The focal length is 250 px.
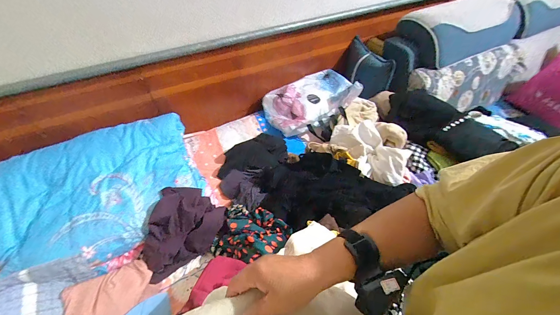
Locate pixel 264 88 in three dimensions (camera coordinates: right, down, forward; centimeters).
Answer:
(-7.8, -34.6, 124.0)

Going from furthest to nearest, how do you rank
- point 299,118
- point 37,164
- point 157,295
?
point 299,118 > point 37,164 > point 157,295

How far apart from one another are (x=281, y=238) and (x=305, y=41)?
83.7 cm

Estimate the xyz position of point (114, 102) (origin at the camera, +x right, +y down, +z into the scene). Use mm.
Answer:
(-672, -223, 997)

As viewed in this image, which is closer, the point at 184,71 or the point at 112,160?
the point at 112,160

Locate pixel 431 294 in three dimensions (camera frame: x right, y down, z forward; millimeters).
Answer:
(166, 151, 271)

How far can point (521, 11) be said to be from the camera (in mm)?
1162

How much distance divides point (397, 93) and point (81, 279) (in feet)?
4.407

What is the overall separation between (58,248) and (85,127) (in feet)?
1.683

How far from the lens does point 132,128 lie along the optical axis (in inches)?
37.82

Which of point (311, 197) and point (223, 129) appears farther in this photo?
point (223, 129)

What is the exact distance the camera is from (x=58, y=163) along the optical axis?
2.772 ft

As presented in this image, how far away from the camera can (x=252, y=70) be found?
44.18 inches

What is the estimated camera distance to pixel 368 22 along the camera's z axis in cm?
119.2

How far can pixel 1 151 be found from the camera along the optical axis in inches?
35.29

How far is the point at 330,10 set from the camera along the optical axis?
4.071ft

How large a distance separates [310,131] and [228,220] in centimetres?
55.0

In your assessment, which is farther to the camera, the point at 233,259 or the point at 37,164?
the point at 37,164

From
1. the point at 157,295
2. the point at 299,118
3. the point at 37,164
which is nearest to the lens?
the point at 157,295

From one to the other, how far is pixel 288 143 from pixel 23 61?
96.9 cm

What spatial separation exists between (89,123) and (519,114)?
195.0cm

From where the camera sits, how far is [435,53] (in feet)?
3.582

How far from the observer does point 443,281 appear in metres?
0.260
